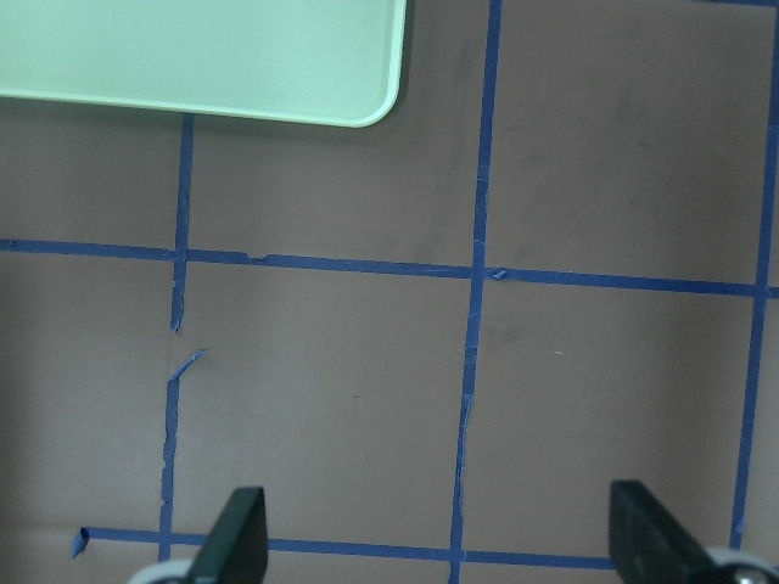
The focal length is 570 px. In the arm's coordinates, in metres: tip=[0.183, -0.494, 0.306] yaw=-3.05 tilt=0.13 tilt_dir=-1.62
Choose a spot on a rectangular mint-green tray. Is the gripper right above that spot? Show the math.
Rectangular mint-green tray: pixel (196, 50)
Spot straight below the gripper: (404, 372)
Offset right in the image ≈ -0.161 m
Offset up in the image ≈ 0.264 m
Image right, in the arm's axes = (cos(yaw), sin(yaw)) = (cos(-3.05), sin(-3.05)) = (-0.996, -0.091)
Image up, in the arm's axes = (-sin(yaw), cos(yaw)) = (0.091, -0.996)
Move = offset right × image right + offset up × image up = -0.161 × (-0.996, -0.091) + 0.264 × (0.091, -0.996) = (0.184, -0.248) m
Goal = tip + move = (0.183, -0.494) + (0.184, -0.248) = (0.367, -0.742) m
Length of the move = √(0.184² + (-0.248)²) = 0.309 m
Lined up (within 0.02 m)? 0.309 ≥ 0.02, so no
